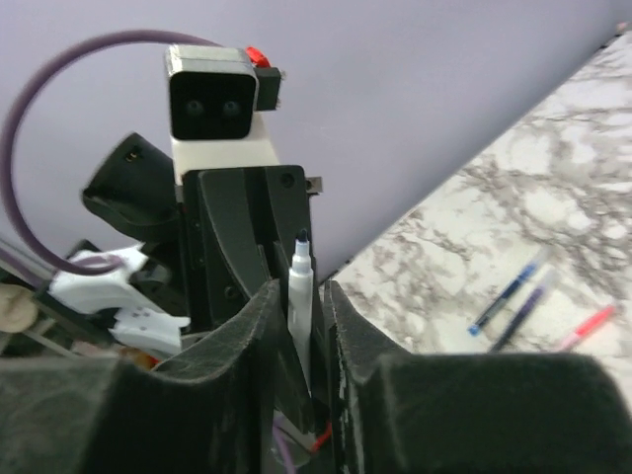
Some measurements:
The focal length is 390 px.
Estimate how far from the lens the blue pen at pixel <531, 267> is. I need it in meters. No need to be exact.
Maybe 0.48 metres.
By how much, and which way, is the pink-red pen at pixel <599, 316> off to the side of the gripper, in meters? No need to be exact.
0.29 metres right to line up with the pink-red pen at pixel <599, 316>.
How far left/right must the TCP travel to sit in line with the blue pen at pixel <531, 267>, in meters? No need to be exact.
0.27 metres right.
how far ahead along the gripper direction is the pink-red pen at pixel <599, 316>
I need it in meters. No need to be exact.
0.11 metres or so.
